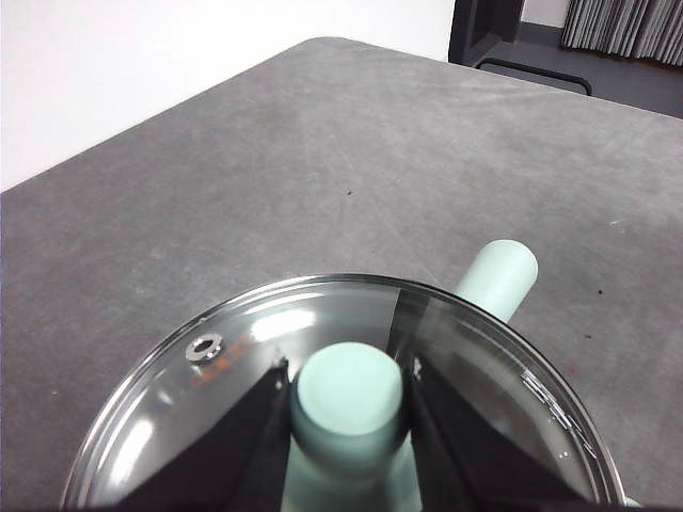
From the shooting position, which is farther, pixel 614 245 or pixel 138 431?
pixel 614 245

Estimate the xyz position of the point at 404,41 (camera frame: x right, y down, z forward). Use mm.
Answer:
(123, -479, 1080)

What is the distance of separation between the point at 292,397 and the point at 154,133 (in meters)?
0.53

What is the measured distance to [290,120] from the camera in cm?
59.4

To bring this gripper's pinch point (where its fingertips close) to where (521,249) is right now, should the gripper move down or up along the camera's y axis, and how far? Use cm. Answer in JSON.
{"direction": "up", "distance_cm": 3.4}

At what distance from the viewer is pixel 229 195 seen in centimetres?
47.9

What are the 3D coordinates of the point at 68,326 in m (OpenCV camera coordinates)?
(-0.206, 0.052, 0.358)

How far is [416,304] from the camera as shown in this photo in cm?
18.2

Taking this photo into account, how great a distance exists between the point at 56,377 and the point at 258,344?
0.745 ft

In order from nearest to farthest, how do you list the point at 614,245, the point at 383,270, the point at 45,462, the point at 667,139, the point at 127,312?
the point at 45,462, the point at 127,312, the point at 383,270, the point at 614,245, the point at 667,139

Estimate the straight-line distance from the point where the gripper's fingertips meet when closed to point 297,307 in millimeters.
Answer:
66

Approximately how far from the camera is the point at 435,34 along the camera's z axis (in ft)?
3.97

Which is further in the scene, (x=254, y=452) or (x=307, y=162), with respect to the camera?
(x=307, y=162)

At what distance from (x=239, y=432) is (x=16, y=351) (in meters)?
0.34

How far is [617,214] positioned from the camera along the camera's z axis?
0.47 meters

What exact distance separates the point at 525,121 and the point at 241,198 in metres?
0.36

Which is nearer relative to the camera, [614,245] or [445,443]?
[445,443]

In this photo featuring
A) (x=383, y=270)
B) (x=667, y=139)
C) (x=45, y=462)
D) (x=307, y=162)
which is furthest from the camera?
(x=667, y=139)

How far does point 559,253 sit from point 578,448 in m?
0.31

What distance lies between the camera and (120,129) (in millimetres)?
565

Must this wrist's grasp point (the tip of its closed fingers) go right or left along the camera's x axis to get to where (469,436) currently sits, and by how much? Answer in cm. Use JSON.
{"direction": "right", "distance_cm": 1.9}

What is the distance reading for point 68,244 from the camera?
423 millimetres

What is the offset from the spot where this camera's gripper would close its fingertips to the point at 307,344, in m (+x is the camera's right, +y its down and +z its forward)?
(-0.016, 0.003, 0.056)

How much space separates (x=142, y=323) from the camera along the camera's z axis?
0.36 m

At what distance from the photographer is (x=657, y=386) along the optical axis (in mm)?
331

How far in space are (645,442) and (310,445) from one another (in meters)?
0.29

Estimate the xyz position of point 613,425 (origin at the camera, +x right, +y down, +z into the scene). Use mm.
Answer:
(168, 107, 310)
